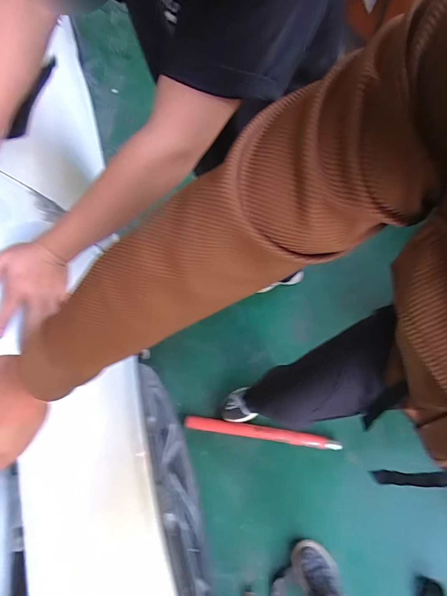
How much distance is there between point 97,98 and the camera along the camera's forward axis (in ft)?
6.890

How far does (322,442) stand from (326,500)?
0.601 feet

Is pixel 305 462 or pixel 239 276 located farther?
pixel 305 462

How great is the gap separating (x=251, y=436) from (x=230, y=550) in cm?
34.4

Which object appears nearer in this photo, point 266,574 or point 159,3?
point 159,3

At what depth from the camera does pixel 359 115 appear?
0.193 m

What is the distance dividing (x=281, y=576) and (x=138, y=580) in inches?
28.78

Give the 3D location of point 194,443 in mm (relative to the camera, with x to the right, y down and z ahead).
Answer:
(-101, 513, 1168)

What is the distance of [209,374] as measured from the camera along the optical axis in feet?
4.364

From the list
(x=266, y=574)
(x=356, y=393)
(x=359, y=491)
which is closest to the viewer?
(x=356, y=393)

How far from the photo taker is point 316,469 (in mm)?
1138

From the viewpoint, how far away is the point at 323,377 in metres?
0.652

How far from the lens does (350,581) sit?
1.016 meters

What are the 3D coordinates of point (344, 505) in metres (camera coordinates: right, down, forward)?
(0.404, 0.691, 1.104)

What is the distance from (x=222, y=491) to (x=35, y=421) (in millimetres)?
963

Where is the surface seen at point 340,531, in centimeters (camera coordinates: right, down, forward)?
(38.0, 76.1, 107.7)

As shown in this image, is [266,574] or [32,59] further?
[266,574]

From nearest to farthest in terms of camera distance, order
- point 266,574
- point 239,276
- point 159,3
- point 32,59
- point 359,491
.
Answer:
point 239,276 < point 159,3 < point 32,59 < point 266,574 < point 359,491

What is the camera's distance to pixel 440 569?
1.028 metres

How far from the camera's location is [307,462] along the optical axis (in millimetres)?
1143

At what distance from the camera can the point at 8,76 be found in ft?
1.607

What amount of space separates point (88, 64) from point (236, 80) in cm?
255.9

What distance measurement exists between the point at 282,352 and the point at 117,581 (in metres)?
0.935
